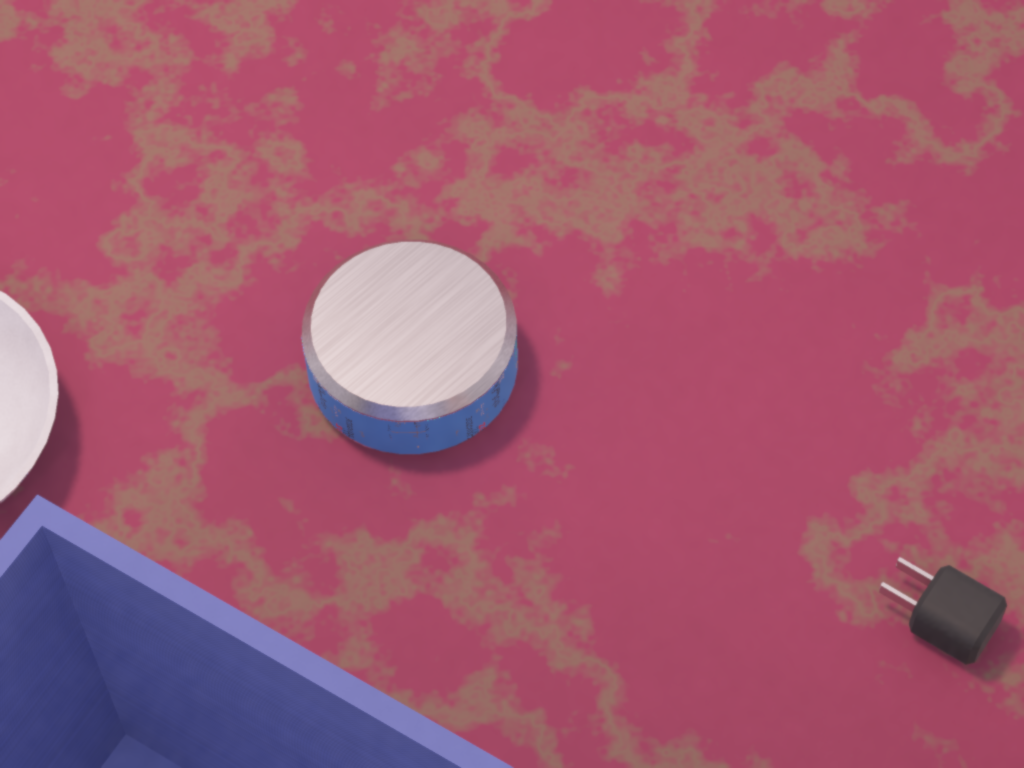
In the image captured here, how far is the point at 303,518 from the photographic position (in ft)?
2.986

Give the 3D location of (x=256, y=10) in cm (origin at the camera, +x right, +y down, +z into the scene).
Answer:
(-11.5, -16.7, 104.3)

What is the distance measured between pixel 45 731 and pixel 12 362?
19.2 centimetres

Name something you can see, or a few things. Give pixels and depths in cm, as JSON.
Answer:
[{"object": "charger", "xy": [951, 610], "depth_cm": 86.1}]

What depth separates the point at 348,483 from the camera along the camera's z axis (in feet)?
3.012

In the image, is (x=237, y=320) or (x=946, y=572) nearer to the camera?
(x=946, y=572)

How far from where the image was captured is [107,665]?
802 millimetres

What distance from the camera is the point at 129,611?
0.738m

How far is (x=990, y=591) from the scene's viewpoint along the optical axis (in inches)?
34.09

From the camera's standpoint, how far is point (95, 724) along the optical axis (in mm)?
831

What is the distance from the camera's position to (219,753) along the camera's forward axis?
2.657 feet

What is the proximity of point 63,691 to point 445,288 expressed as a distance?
231 mm

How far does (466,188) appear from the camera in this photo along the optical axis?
99.1cm

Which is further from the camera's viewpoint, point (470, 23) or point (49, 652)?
point (470, 23)

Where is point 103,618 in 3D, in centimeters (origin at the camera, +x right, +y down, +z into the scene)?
(-13.3, 7.7, 76.0)

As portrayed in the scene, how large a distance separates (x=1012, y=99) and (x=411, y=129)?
10.30 inches

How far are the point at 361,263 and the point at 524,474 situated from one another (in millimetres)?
107
